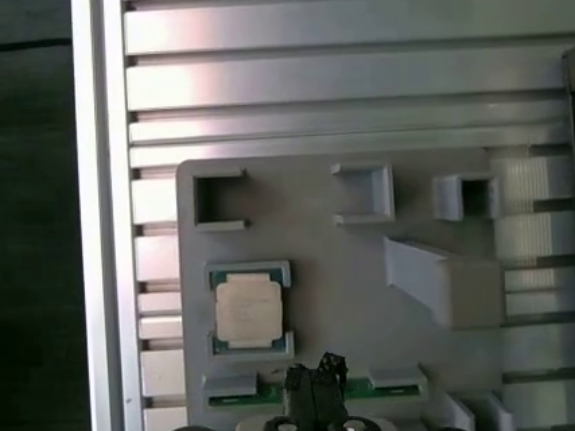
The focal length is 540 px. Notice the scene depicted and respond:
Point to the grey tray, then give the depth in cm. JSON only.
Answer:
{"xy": [318, 270], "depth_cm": 37.0}

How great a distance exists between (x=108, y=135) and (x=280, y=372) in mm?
205

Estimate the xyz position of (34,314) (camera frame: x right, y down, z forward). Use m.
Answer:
(-0.567, 0.221, 1.194)

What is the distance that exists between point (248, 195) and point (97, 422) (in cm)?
18.9

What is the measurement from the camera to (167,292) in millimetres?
375

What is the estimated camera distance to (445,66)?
0.374m

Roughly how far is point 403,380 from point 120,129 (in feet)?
0.833

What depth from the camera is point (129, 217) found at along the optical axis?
0.371 m

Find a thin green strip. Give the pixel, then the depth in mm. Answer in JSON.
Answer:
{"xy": [268, 393], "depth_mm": 355}

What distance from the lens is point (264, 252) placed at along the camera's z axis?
0.369m

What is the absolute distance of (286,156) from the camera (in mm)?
367

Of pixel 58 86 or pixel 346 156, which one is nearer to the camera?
pixel 346 156

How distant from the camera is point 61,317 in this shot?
1196 millimetres

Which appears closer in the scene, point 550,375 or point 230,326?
point 230,326

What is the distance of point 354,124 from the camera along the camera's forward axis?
1.229 feet

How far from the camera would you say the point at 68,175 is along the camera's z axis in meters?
1.189

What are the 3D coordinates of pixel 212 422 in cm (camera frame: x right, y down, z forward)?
(-5.1, 14.0, 36.9)

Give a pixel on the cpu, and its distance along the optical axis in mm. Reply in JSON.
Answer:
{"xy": [249, 309], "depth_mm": 354}

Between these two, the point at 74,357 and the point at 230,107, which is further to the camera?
the point at 74,357

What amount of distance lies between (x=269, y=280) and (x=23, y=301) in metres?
1.028
